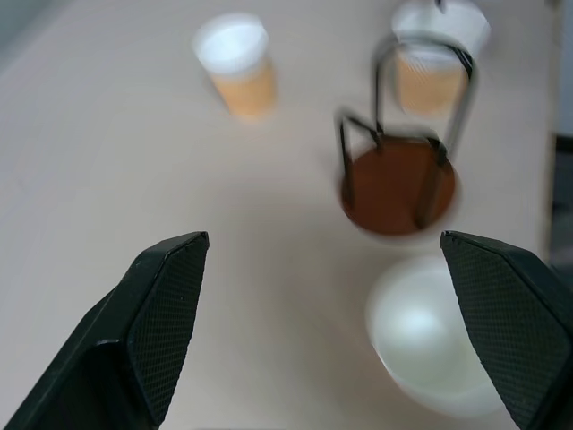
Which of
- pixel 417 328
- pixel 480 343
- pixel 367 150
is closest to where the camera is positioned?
pixel 480 343

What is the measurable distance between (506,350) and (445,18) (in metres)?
0.393

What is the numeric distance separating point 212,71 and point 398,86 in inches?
7.41

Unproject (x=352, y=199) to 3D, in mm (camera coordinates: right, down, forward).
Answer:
(60, -16, 326)

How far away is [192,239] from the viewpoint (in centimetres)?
9.3

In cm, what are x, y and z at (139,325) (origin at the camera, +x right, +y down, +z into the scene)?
(-2.6, 1.9, 6.2)

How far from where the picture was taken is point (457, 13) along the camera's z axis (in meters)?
0.358

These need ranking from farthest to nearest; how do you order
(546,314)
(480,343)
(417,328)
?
(417,328) → (480,343) → (546,314)

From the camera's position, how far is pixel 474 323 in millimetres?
87

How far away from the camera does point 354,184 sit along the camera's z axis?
0.333 metres

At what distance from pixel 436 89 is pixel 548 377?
0.316 m

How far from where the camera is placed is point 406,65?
323 millimetres

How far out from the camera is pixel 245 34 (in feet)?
1.238

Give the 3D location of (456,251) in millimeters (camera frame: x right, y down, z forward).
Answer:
(46, 9, 96)

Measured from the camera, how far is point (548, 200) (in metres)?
0.297

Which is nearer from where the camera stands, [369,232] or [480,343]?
[480,343]

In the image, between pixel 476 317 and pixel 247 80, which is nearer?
pixel 476 317

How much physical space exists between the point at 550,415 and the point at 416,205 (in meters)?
0.258

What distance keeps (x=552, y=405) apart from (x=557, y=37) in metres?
0.452

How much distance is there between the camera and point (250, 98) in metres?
0.384

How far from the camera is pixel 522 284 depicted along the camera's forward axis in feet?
0.224

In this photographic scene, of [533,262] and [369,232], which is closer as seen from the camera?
[533,262]
